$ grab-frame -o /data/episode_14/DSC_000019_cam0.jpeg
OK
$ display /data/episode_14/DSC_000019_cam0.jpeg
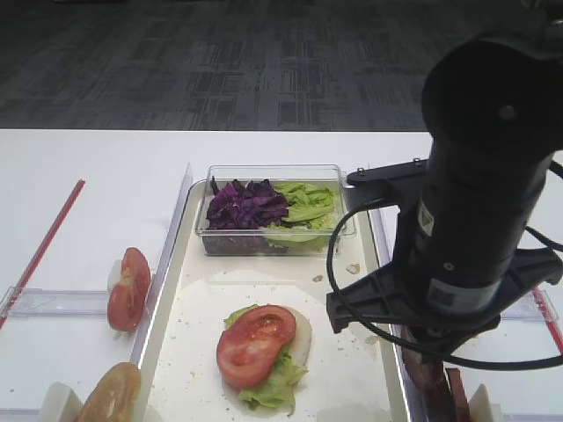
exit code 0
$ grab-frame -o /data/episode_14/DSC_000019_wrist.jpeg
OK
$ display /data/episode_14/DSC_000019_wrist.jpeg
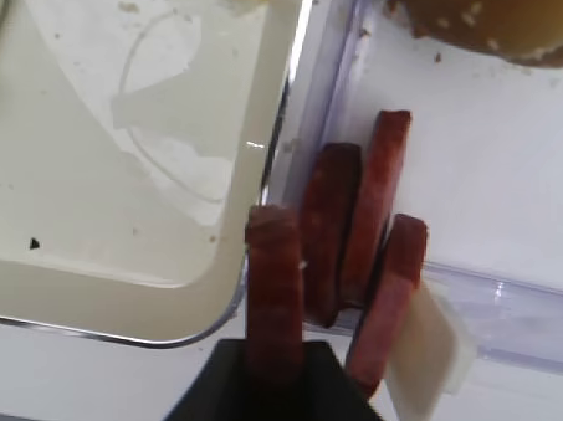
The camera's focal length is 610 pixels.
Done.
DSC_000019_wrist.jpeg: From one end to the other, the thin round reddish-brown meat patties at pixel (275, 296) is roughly 0.034 metres.
